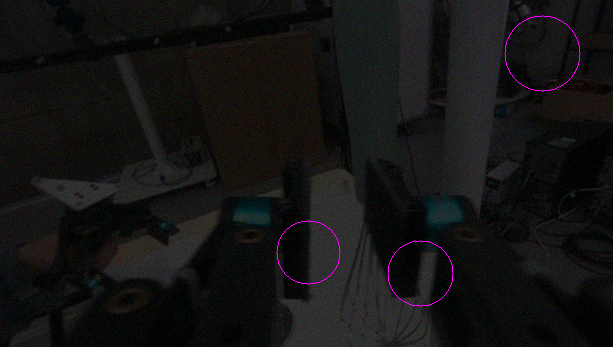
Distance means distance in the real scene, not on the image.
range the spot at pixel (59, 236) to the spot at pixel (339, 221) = 0.44 m
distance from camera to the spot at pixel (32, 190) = 2.31 m
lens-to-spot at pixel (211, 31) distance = 1.10 m
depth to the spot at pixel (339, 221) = 0.63 m
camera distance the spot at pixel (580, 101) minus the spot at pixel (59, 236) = 1.55 m
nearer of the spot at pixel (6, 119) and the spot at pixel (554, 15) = the spot at pixel (6, 119)
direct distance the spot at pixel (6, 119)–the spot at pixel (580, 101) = 3.74 m
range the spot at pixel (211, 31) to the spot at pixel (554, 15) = 2.77 m
